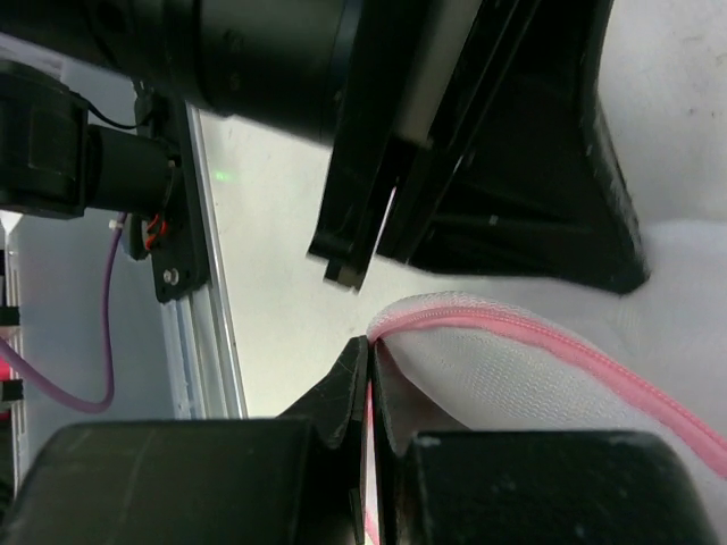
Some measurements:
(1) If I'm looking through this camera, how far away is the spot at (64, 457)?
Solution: around 1.3 inches
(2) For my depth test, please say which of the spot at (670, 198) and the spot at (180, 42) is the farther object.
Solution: the spot at (670, 198)
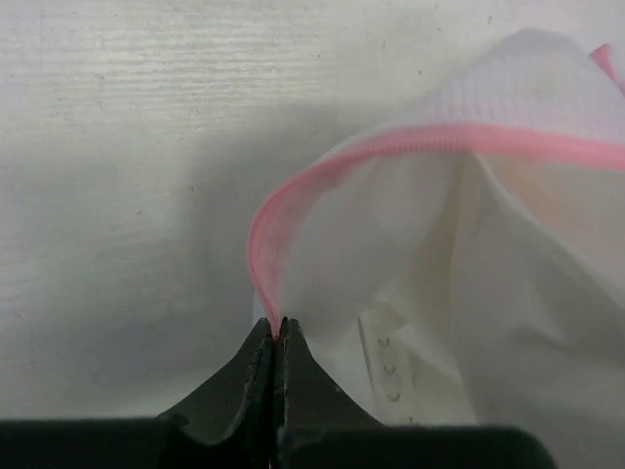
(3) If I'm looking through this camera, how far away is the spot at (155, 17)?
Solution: around 5.5 inches
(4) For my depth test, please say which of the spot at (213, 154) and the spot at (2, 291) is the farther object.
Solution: the spot at (213, 154)
